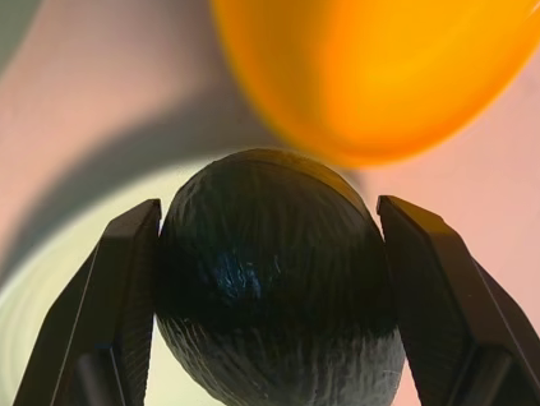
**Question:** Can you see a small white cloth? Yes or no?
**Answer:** no

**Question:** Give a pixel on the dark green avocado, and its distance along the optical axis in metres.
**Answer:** column 271, row 300, 0.102 m

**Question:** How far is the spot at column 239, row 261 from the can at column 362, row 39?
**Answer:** not visible

